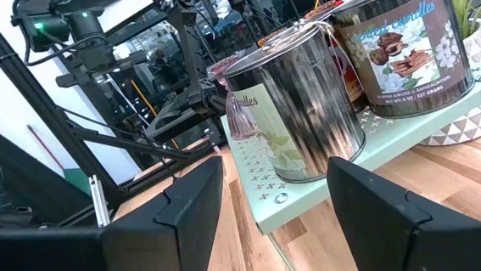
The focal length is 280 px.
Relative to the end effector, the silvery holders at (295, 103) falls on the right.
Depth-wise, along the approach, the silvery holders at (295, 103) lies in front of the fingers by 0.07 m.
